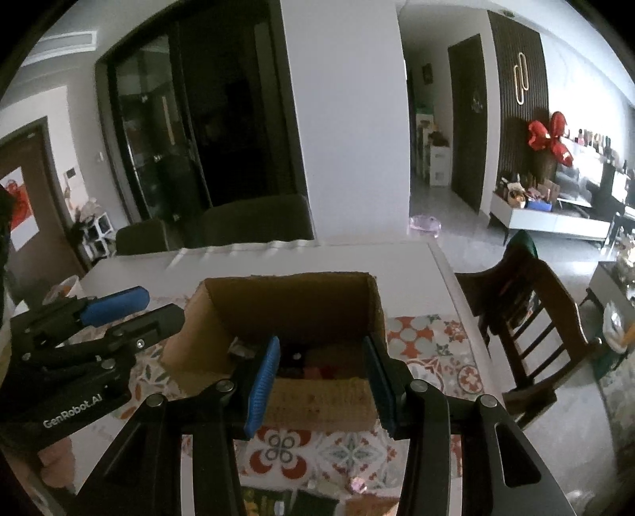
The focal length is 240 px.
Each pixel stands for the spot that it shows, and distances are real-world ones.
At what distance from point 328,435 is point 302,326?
0.161 metres

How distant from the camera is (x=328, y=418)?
0.754 ft

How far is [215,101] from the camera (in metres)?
1.175

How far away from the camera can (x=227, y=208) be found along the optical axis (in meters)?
0.719

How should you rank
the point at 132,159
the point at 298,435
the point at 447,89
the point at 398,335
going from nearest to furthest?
the point at 298,435 < the point at 398,335 < the point at 132,159 < the point at 447,89

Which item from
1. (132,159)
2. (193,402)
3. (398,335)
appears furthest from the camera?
(132,159)

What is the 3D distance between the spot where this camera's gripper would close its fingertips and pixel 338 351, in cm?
24.7

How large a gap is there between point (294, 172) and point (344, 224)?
44.3 cm

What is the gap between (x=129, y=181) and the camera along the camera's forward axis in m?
1.440

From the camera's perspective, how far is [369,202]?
4.532 ft

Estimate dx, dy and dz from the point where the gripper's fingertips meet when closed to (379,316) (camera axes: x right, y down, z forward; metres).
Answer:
(0.056, 0.006, 0.106)

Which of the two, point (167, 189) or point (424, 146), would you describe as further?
point (424, 146)

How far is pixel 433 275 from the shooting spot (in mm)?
499

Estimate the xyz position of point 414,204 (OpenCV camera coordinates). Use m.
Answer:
(1.098, -0.815, 2.661)

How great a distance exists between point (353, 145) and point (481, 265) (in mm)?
1331

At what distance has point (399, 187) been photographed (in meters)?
1.307

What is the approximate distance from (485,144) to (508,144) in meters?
0.349

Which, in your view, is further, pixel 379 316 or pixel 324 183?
pixel 324 183

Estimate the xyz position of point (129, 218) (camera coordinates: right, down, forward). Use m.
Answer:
(-1.617, -0.465, 1.553)

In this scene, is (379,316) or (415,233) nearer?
(379,316)

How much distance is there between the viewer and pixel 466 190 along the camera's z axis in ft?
8.458

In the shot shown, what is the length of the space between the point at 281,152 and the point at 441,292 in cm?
129.6

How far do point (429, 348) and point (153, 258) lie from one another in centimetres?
89.8

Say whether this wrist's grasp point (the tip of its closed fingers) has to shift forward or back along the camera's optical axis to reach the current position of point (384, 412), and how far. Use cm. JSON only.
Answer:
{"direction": "back", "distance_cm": 5.2}

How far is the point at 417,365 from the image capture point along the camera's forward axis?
33.6 cm

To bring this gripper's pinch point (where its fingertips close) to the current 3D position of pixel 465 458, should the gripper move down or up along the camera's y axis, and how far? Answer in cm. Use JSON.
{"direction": "down", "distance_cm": 2.6}

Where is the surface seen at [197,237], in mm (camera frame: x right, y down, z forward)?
(-990, -284, 1773)
